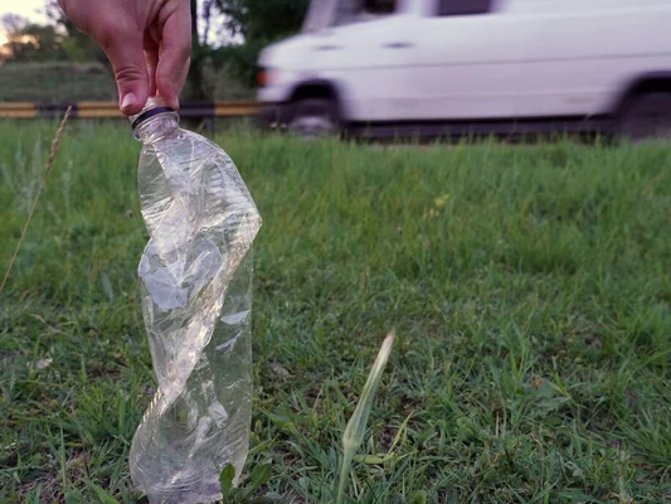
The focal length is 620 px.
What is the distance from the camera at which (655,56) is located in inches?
201

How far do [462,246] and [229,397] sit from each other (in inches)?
63.0

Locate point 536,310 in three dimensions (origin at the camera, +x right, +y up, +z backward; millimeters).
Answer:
(680, -198, -2103)

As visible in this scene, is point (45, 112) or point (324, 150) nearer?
point (324, 150)

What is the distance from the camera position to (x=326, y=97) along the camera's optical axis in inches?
234

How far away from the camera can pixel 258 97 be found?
20.9 ft

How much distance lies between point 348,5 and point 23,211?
391 centimetres

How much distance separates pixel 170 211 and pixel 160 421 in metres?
0.39

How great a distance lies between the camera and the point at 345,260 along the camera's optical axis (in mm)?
2569

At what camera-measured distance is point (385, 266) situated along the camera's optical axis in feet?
8.06

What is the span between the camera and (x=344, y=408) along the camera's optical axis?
1615mm

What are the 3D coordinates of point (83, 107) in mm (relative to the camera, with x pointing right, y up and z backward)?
(-3578, 2049, -8781)

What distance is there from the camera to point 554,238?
2.65m

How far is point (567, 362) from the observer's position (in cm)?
186

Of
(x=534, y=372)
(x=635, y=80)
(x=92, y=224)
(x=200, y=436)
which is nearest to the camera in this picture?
(x=200, y=436)

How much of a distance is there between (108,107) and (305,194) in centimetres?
653

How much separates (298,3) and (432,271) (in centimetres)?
888

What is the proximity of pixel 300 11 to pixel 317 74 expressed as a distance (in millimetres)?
5039

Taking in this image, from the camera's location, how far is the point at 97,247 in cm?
264

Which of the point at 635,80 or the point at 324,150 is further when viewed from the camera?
the point at 635,80

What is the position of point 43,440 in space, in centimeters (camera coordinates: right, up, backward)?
(-71, -45, -149)

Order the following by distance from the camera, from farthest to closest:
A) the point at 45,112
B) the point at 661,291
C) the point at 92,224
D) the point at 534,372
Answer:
the point at 45,112
the point at 92,224
the point at 661,291
the point at 534,372

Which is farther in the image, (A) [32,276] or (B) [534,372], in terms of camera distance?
(A) [32,276]
